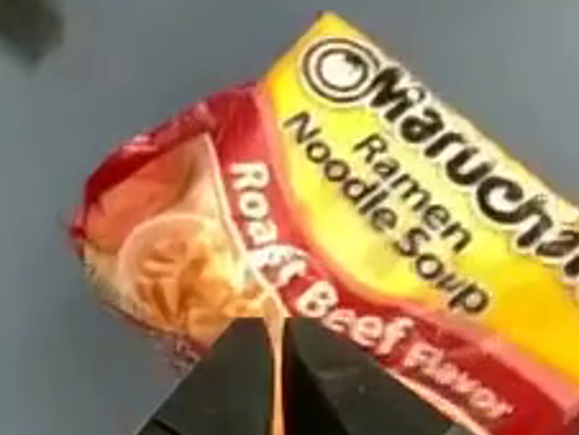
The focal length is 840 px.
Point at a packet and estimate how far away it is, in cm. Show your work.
Location: (313, 200)
Endpoints: (169, 121), (574, 434)
Span in the image = √((574 − 169)² + (434 − 121)²) = 512 px
Physical span ≈ 12.1 cm
Depth = focal length × physical span ÷ span in the image = 840 × 12.1 ÷ 512 = 19.9 cm
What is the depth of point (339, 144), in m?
0.209
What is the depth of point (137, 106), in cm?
27.4
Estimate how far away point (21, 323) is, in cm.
24.7
